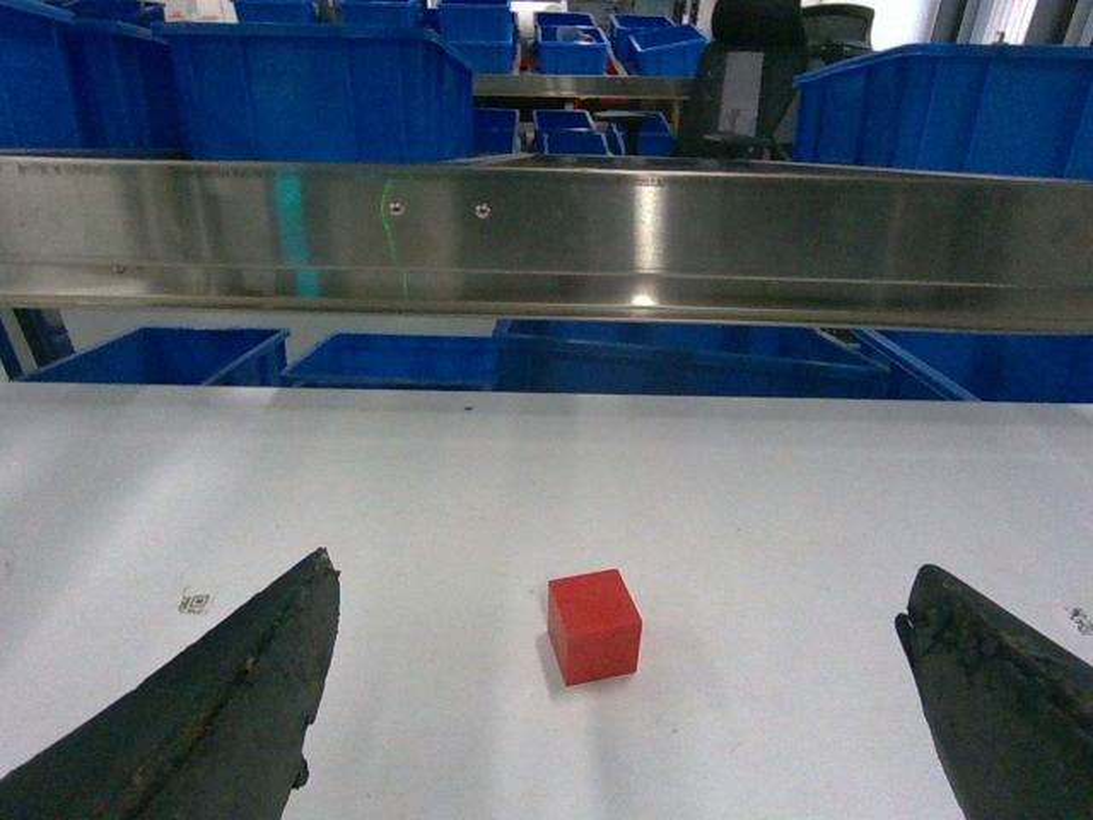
**What is the depth value of the white table? I need it in inches. Round it. Use a full sentence.**
The estimated depth of the white table from the camera is 18 inches.

**teleop here, will the magnetic block fit between the pads at 1.3 inches open? (yes/no)**
no

**Could you estimate how far the magnetic block is from the camera? I need it in inches. Round it. Tell me briefly.**
The camera depth at the magnetic block is 12 inches.

